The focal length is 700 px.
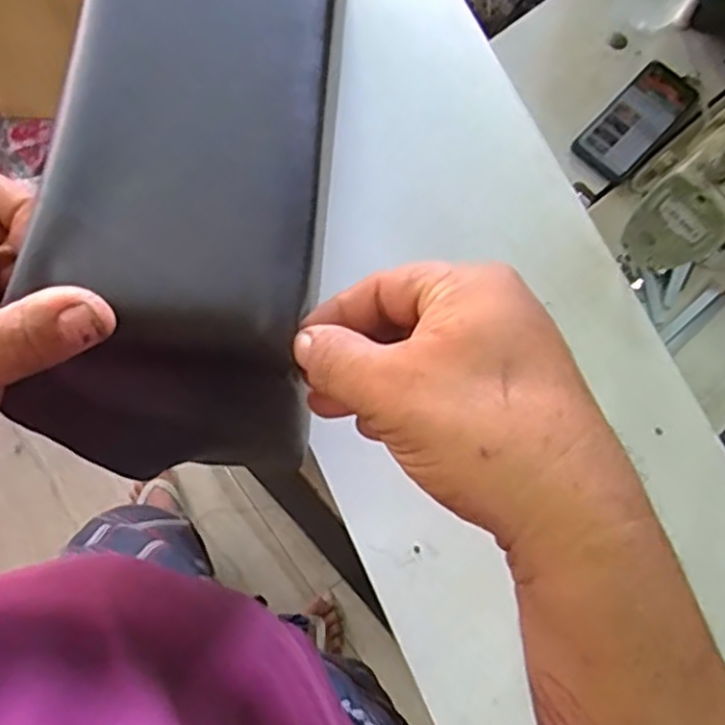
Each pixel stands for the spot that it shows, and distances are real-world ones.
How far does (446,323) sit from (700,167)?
474 mm

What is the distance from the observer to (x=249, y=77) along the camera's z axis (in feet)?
1.010

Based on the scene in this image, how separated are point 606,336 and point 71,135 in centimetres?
63.0

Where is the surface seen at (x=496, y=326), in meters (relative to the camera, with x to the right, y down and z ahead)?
(0.045, -0.012, 0.234)

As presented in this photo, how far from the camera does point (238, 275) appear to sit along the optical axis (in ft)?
0.936

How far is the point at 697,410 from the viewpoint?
2.400 ft

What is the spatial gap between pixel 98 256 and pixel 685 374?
67.7cm

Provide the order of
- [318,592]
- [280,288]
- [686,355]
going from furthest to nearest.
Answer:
[318,592] > [686,355] > [280,288]

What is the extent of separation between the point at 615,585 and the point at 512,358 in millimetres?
76

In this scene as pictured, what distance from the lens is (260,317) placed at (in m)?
0.282

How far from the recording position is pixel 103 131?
11.60 inches

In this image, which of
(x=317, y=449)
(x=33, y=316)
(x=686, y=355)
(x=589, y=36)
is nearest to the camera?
(x=33, y=316)

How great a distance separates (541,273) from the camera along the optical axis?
2.600 feet

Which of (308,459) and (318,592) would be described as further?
(318,592)

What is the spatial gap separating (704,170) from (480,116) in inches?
11.26

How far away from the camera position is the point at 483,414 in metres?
0.224

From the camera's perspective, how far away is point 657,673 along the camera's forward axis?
214 millimetres

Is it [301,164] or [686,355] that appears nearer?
[301,164]

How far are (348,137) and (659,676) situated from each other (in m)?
0.650

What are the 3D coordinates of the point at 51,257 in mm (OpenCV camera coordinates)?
(-122, -41, 275)

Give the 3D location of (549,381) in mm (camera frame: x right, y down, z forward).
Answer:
(61, 6, 231)

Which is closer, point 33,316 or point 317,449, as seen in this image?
point 33,316

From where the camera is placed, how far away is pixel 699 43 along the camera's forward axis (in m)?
0.891
